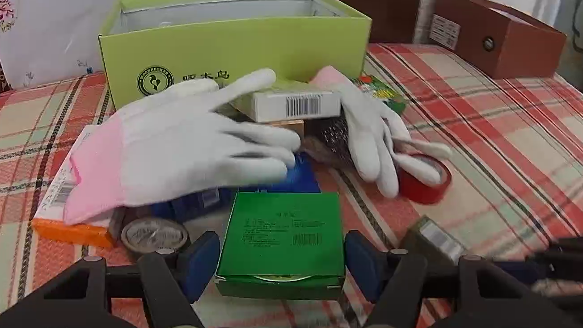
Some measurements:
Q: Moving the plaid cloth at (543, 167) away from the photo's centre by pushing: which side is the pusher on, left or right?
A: Left
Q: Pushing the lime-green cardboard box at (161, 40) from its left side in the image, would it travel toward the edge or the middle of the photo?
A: The middle
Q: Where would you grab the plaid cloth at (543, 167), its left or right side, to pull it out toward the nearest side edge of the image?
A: Right
